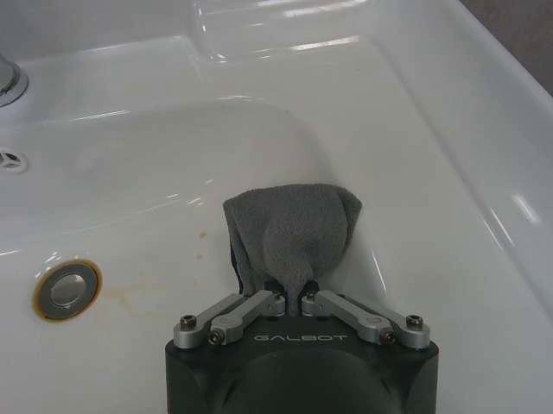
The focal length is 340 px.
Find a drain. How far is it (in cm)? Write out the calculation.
Pixel: (66, 291)
Edge pixels: (34, 306), (98, 274)
Size in the image = √((98 - 34)² + (306 - 274)²) = 72 px
Physical size ≈ 6.8 cm
Distance from the camera = focal length · physical size / size in the image = 340 · 6.8 / 72 = 32.1 cm
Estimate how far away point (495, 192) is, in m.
0.22
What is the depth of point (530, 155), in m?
0.21
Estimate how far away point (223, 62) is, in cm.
31.6
